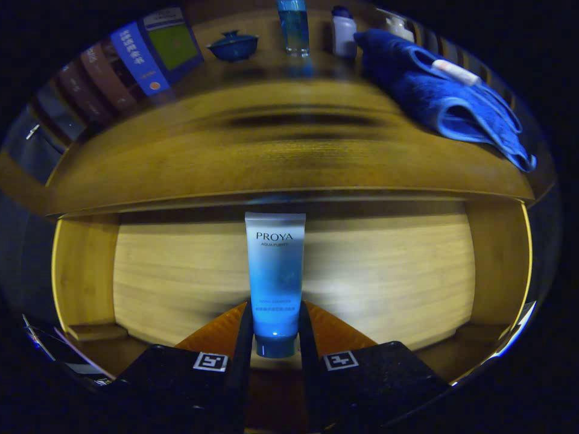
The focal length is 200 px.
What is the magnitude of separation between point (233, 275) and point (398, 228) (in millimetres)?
175

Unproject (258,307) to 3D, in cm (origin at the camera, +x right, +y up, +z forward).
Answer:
(-1.9, -6.5, 11.1)

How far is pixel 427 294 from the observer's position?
6.14 inches

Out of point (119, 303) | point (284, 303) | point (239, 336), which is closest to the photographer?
point (239, 336)

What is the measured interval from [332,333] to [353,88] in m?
0.19

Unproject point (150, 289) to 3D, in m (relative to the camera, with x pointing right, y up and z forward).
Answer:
(-0.153, -0.091, 0.165)

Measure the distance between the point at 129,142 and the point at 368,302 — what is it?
26.4cm

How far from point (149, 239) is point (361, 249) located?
0.23 m

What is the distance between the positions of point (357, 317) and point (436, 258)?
0.12m

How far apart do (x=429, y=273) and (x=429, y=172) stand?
14.7cm

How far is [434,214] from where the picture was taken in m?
0.19

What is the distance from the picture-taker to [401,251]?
176mm

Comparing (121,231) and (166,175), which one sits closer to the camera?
(166,175)

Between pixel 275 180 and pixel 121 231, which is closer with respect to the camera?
pixel 275 180

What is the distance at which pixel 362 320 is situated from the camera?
5.98 inches

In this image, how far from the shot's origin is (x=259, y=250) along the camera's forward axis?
0.350 feet

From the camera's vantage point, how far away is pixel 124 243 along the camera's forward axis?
0.18 m

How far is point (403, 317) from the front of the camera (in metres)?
0.15

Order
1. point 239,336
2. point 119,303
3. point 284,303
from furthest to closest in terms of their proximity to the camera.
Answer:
point 119,303 > point 284,303 > point 239,336

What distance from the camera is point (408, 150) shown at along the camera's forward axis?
89mm

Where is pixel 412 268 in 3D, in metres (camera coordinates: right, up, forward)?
(0.127, -0.058, 0.168)

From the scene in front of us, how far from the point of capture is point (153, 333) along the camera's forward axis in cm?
14.5

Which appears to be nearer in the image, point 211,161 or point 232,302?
point 211,161
